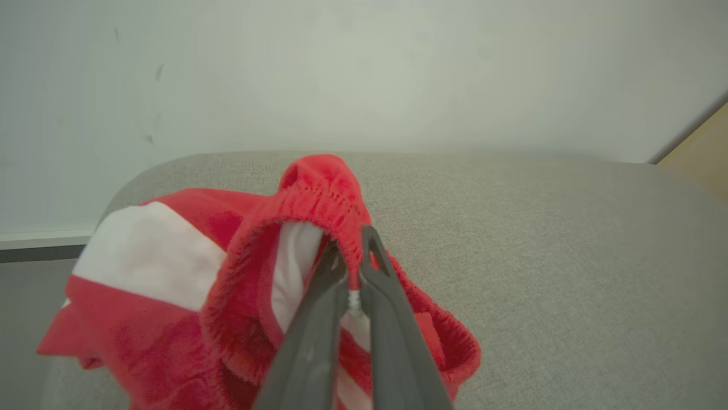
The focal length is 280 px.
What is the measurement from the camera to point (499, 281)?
0.18 metres

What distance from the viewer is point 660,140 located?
57.9 cm

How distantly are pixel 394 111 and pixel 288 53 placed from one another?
156mm

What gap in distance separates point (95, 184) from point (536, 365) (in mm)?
543

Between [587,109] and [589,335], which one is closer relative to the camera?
[589,335]

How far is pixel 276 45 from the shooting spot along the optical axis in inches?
11.69

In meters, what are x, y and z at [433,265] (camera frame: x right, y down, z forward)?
(0.045, 0.024, 0.180)

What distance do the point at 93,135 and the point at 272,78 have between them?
0.23 meters

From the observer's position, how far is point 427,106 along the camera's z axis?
0.39 meters

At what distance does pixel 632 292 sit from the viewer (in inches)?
8.21

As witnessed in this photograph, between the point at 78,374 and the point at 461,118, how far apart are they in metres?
0.48

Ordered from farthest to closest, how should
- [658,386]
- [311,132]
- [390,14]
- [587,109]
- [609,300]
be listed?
[587,109]
[311,132]
[390,14]
[609,300]
[658,386]

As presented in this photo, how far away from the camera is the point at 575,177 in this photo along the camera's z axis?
1.075 feet

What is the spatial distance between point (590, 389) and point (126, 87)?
485 millimetres

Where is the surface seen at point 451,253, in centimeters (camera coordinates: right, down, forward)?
(6.0, 1.8, 19.0)

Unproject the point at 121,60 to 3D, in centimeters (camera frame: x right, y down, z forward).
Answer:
(-25.3, -17.5, 27.3)

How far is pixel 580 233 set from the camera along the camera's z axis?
245mm

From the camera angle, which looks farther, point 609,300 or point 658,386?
point 609,300

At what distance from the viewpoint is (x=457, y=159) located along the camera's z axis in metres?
0.28

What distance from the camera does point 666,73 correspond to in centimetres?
42.4

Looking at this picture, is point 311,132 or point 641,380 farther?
point 311,132

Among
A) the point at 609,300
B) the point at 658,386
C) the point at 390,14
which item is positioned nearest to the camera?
the point at 658,386

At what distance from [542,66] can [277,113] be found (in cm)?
37.0
